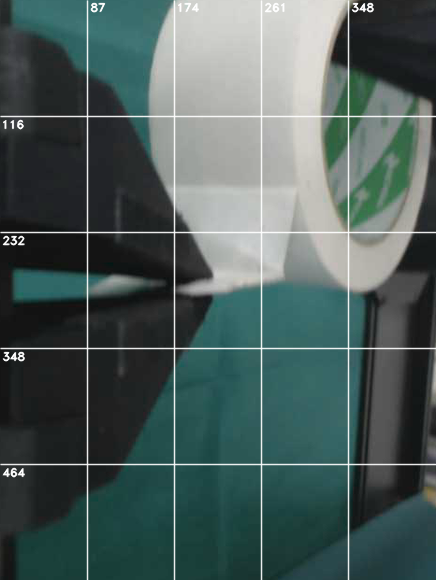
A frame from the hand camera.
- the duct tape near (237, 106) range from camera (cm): 14.6
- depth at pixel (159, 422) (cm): 37.4
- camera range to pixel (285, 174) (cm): 14.4
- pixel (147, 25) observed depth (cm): 32.2
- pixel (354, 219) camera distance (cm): 21.1
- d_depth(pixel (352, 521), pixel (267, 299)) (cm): 15.1
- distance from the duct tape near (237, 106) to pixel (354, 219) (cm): 8.0
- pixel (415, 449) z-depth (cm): 68.1
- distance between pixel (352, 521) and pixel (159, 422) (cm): 31.2
